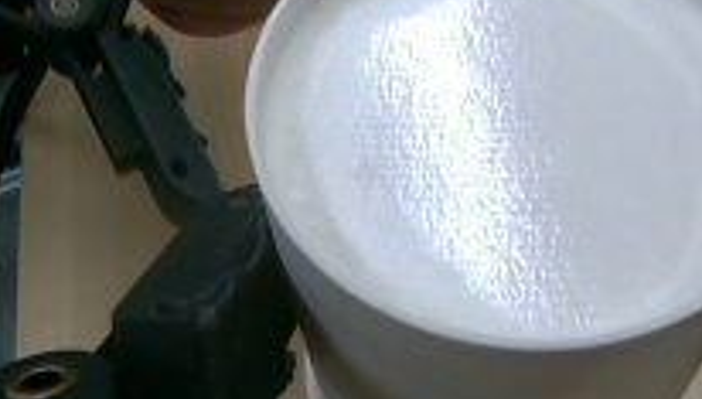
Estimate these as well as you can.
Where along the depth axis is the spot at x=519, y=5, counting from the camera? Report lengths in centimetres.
About 8.2 cm.
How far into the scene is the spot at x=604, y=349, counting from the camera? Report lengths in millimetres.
Its depth is about 63 mm.
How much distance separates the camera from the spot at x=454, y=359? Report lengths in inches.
2.6 in.
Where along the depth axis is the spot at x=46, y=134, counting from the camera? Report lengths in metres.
That's 0.383 m.
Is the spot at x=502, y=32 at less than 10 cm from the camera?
yes
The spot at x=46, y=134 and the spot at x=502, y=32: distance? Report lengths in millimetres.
343 mm or so.
